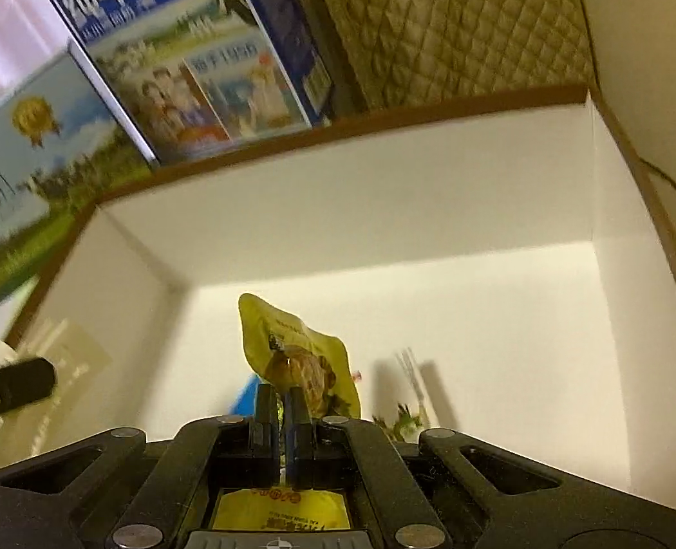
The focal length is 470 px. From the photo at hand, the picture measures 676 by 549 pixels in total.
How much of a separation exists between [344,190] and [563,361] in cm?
16.3

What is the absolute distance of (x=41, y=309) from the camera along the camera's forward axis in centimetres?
26.9

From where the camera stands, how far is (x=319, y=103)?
1.656 feet

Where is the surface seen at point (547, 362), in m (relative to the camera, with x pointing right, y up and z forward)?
(0.119, -0.048, 0.252)

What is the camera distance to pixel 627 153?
18.0 centimetres

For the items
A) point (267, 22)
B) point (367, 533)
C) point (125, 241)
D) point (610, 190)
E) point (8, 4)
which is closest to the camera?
point (367, 533)

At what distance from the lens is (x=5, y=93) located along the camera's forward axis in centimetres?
40.8

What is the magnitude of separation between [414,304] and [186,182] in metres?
0.17

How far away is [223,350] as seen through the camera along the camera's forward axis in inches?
13.32

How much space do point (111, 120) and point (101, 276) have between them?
231 mm

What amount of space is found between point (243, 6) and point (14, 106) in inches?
10.20

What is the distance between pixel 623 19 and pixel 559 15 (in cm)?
10.3

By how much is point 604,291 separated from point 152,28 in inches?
18.41

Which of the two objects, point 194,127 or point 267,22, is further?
point 194,127

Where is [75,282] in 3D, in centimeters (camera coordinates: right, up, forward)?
(-18.2, -0.5, 30.0)

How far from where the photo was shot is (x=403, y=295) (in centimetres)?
31.9

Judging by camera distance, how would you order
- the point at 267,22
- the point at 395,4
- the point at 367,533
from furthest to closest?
the point at 395,4, the point at 267,22, the point at 367,533

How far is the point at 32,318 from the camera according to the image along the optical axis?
10.29 inches

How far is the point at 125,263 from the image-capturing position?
0.35m

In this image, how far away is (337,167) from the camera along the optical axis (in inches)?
10.92

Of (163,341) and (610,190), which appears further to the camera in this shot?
(163,341)

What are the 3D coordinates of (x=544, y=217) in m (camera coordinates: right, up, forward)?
(0.130, 0.036, 0.281)

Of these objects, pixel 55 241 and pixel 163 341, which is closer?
pixel 163 341
